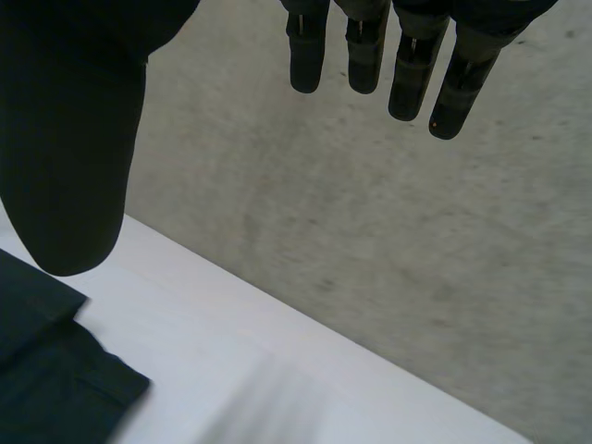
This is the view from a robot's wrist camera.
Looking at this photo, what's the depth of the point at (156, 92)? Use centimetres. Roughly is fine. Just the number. 73
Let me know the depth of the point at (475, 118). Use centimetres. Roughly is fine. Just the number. 58
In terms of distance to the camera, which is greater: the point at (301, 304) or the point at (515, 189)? point at (301, 304)
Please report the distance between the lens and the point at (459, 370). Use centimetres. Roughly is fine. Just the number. 63
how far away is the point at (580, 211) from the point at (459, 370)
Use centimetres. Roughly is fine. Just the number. 33
